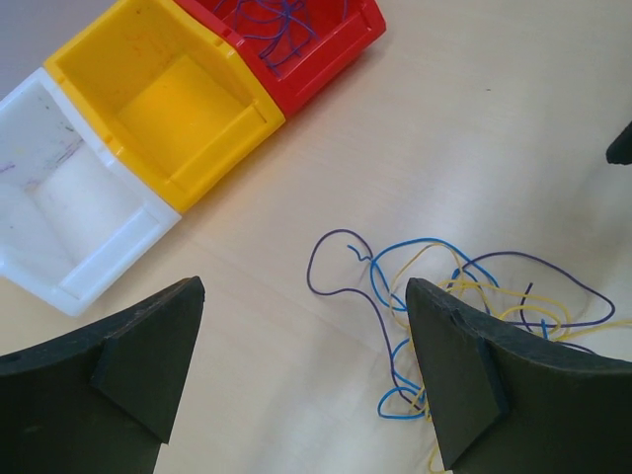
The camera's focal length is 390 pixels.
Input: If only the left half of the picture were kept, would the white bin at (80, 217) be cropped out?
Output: no
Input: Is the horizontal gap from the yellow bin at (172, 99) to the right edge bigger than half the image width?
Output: yes
